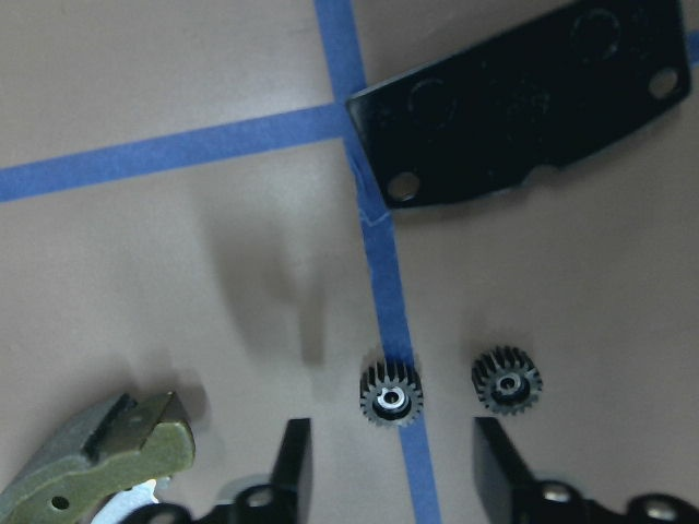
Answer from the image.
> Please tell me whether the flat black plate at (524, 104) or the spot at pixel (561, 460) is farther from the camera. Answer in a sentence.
The more distant is the spot at pixel (561, 460).
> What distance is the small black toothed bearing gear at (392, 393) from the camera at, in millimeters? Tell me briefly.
About 175 mm from the camera.
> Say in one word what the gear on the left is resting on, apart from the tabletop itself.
Tape
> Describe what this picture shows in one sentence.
A gripper's two dark fingers reach over a tan surface marked with blue lines, where two small toothed gears, a black plate with holes and a curved olive-green part are lying.
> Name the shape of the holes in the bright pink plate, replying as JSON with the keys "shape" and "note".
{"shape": "round", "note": "The plate with the holes is black, not bright pink."}
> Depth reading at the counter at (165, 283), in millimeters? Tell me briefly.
167 mm or so.
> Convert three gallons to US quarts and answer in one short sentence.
Three US gallons equal 12 quarts.
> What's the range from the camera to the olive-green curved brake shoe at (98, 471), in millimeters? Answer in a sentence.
It's roughly 168 mm from the lens.
